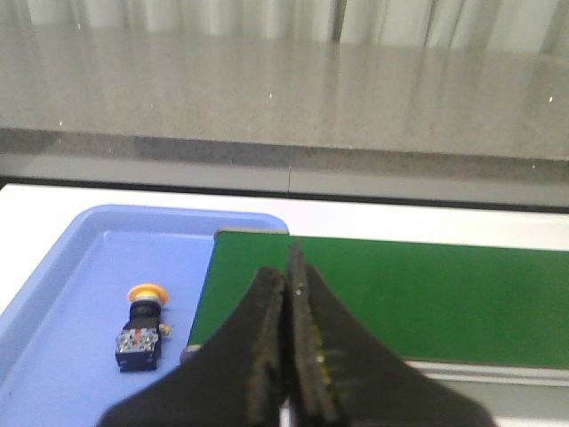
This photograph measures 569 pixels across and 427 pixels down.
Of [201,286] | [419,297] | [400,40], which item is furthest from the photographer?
[400,40]

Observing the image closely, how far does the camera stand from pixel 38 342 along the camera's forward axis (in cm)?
41.5

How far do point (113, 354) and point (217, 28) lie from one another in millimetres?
936

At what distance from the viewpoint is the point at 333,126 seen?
0.649m

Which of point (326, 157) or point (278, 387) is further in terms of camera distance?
point (326, 157)

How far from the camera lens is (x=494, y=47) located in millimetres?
1139

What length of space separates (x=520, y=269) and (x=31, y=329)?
0.476 metres

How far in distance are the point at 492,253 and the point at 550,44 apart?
951mm

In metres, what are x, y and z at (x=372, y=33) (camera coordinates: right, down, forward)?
(0.226, -0.417, 1.140)

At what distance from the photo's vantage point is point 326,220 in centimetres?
60.3

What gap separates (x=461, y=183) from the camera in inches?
24.36

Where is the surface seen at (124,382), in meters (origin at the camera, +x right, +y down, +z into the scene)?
(-0.142, 0.166, 0.387)

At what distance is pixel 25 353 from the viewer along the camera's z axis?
402 millimetres

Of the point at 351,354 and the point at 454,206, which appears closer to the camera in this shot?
the point at 351,354

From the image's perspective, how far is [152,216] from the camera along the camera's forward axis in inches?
21.72

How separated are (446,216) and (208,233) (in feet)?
1.098

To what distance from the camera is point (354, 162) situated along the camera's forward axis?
0.606 m

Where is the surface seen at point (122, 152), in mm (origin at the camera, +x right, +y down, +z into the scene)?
(-228, -57, 612)

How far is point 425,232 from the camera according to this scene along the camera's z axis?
58.9 centimetres

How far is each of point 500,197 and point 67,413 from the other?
1.915 ft

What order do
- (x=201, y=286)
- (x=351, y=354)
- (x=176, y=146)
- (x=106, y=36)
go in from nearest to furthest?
(x=351, y=354) < (x=201, y=286) < (x=176, y=146) < (x=106, y=36)

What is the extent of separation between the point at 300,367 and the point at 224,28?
3.856 ft

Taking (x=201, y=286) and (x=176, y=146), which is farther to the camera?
(x=176, y=146)
